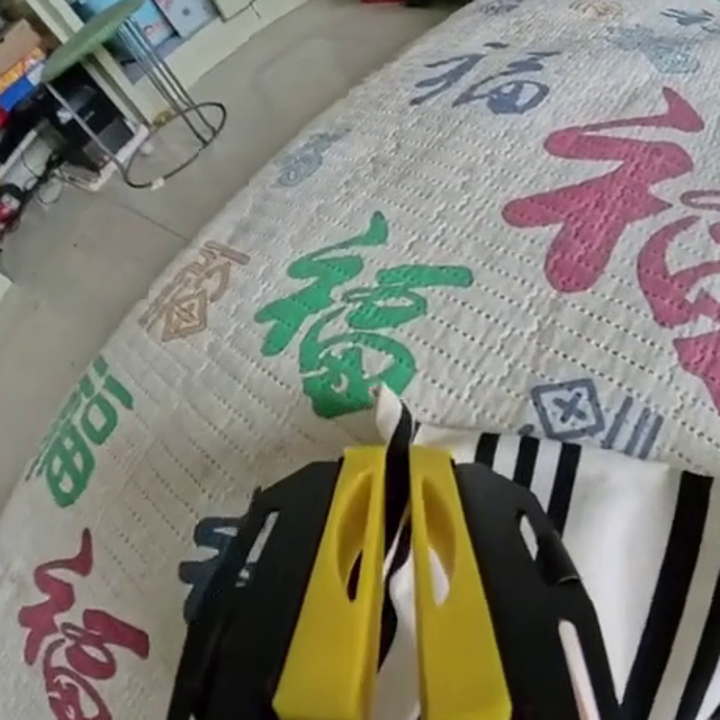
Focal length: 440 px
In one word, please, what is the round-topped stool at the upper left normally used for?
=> Sitting
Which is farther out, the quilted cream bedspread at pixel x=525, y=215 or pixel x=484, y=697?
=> the quilted cream bedspread at pixel x=525, y=215
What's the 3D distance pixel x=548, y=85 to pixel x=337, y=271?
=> about 0.219 meters
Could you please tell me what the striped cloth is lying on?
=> A quilted cream bedspread
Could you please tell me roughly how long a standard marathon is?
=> About 42 kilometres
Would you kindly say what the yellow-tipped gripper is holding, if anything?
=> Black-and-white striped fabric
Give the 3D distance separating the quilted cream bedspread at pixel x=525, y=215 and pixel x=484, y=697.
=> about 0.238 meters
